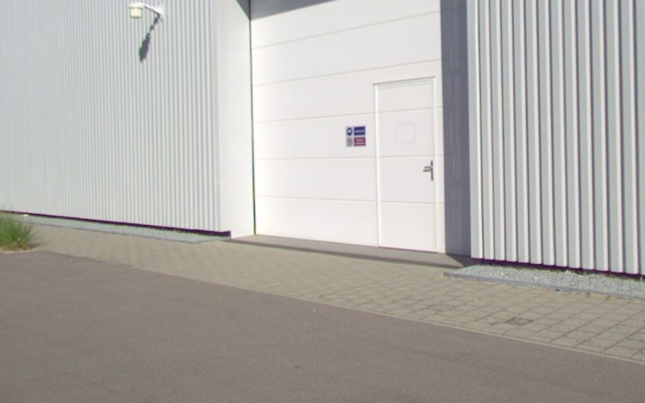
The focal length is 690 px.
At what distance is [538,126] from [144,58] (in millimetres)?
8326

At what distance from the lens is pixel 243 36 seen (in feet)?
38.0

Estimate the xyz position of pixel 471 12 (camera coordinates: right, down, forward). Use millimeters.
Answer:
(1669, -2059, 7462)

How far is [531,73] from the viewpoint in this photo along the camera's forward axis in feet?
22.8

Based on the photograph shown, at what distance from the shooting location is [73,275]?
29.7ft

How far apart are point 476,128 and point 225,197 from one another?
4710 mm

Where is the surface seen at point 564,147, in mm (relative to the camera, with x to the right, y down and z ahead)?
(2455, -532, 6746)

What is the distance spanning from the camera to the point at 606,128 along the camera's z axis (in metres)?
6.40

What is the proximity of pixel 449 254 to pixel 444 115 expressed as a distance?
5.69 feet

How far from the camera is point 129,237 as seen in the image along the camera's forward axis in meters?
12.6

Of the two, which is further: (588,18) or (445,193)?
(445,193)

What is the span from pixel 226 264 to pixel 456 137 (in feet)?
11.1

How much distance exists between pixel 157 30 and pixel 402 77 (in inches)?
215

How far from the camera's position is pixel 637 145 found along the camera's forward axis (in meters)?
6.19

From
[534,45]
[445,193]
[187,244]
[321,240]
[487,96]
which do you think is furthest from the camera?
[187,244]

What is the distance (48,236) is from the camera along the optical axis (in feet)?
45.0

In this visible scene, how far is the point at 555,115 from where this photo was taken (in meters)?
6.79

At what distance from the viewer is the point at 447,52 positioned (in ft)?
28.0

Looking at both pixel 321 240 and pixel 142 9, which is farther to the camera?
pixel 142 9

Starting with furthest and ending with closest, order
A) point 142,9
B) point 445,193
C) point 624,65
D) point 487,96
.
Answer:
point 142,9 → point 445,193 → point 487,96 → point 624,65

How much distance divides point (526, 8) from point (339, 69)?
144 inches

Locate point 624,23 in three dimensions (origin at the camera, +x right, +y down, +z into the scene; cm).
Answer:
(289, -165, 623)

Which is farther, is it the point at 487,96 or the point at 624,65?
the point at 487,96
